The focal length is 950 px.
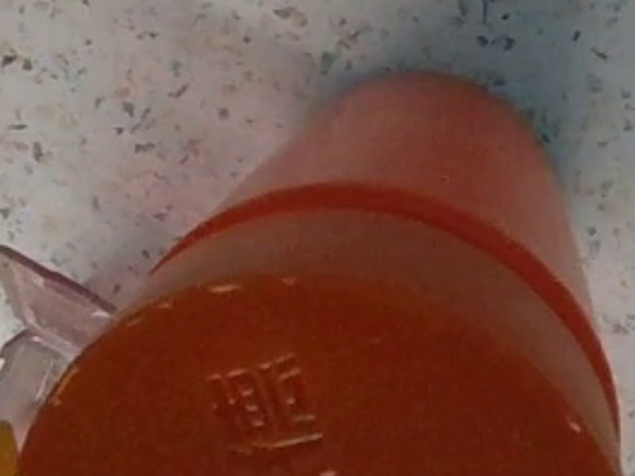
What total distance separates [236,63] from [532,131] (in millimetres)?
57

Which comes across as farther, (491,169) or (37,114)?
(37,114)

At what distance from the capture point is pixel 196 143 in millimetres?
183

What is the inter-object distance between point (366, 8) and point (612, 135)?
0.166 ft

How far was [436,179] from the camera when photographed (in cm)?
9.4

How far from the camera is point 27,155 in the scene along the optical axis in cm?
19.0

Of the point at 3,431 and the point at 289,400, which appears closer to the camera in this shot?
the point at 289,400

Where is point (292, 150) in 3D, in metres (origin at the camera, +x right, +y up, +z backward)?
(-0.003, 0.011, -0.119)

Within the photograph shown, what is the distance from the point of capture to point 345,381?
0.071 m

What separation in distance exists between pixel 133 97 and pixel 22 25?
2.6cm

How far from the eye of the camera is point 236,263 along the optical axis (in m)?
0.074

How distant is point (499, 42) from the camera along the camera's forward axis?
16.7 centimetres

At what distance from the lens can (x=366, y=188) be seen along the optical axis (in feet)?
0.281

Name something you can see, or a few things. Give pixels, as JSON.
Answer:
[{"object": "bottle", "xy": [424, 152]}]

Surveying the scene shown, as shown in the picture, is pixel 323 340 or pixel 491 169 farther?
pixel 491 169

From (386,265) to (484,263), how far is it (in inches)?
0.50

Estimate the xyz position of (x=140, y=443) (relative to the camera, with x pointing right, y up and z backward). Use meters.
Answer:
(-0.013, -0.016, -0.076)

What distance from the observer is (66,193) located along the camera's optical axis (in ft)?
0.625
